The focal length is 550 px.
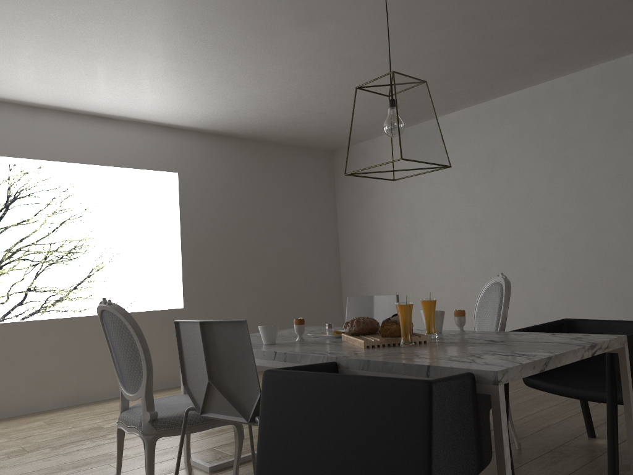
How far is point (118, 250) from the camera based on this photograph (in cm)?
510

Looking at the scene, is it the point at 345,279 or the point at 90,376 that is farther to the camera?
the point at 345,279

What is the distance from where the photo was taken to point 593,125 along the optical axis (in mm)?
4232

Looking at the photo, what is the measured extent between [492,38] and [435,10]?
0.63m

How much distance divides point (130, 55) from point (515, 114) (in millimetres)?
3153

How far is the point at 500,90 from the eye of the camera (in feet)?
15.3

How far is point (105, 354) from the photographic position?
4526 millimetres

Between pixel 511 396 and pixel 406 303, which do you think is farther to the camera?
pixel 511 396

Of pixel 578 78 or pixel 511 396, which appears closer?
pixel 511 396

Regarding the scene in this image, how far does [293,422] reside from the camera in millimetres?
1527

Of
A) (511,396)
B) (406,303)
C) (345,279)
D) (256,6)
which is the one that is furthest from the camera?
(345,279)

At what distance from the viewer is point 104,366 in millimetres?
4511

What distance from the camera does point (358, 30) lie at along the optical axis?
3.39 metres

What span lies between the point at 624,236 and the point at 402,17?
2.34 metres

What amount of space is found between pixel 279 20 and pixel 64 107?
2.22 m

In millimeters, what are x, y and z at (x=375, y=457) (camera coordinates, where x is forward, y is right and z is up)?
(1343, 145, -540)

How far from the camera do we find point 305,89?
4364 millimetres

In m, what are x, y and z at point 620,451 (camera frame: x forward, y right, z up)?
(2.47, 1.37, -0.96)

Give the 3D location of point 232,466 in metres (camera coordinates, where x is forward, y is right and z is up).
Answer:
(2.59, -0.40, -1.08)

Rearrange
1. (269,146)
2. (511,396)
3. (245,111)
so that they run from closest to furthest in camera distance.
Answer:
(511,396), (245,111), (269,146)

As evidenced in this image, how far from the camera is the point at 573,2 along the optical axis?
320 centimetres

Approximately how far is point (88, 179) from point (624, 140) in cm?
446

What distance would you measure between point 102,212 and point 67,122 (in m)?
0.89
